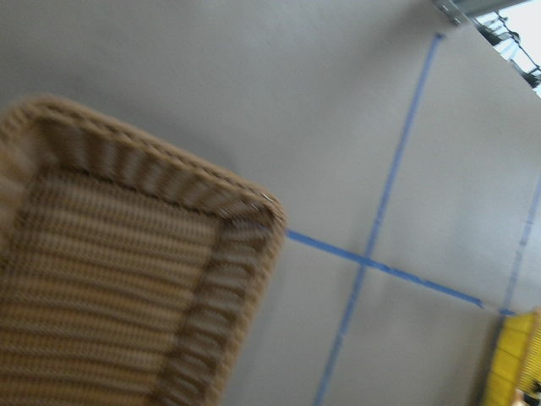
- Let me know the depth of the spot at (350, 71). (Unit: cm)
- It's about 48.7 centimeters away.
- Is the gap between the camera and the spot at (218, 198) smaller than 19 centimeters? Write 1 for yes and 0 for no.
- 0
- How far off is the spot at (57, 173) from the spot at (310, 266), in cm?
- 29.3 centimeters
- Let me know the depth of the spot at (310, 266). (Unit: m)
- It's 0.481 meters away.
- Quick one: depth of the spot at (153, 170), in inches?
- The camera is 12.7 inches from the spot at (153, 170).
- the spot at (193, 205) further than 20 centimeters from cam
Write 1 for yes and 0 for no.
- 1
